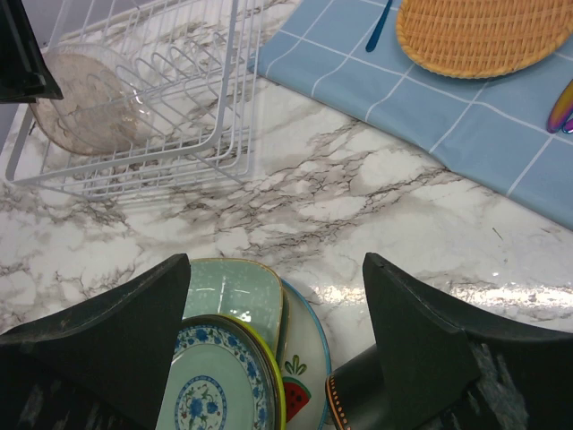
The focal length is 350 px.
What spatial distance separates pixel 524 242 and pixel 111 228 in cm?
49.6

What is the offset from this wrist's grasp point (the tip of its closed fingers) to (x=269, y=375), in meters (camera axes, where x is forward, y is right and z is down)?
(0.112, -0.008, 0.099)

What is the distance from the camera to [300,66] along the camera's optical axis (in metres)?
0.455

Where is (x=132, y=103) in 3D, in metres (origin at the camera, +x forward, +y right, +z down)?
(0.567, -0.255, -0.184)

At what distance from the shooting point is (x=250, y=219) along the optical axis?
417 millimetres

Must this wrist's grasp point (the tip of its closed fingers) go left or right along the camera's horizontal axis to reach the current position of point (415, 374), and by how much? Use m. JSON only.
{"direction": "right", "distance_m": 0.038}

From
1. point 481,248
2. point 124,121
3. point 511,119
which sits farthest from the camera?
point 124,121

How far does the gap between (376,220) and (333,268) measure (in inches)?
2.59

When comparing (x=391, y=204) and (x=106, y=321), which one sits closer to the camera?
(x=106, y=321)

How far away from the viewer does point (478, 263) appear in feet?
1.032

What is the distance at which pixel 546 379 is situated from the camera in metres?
0.048

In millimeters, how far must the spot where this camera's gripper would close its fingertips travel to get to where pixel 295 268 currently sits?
230

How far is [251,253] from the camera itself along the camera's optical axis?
40.2 cm

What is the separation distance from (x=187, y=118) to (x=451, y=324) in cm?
49.7

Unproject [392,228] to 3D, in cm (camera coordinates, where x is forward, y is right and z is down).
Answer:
(35.3, 10.4, 1.2)

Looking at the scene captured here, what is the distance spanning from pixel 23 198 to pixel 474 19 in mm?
717

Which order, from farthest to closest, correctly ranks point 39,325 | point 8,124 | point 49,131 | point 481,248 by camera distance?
point 8,124 > point 49,131 > point 481,248 > point 39,325

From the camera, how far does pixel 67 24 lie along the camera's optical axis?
2.360 feet

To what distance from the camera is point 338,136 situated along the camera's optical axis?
41.1 cm

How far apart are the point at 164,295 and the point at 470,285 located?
28.3 centimetres

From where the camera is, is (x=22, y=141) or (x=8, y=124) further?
(x=8, y=124)

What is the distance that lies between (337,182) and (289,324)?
0.163 meters

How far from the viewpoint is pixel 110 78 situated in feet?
1.750

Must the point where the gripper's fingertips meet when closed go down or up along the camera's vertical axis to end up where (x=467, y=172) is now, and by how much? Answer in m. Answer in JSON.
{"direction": "up", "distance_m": 0.063}

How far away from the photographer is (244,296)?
0.334 meters

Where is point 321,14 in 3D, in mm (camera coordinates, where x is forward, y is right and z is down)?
(484, 46, -280)

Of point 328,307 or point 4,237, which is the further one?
point 4,237
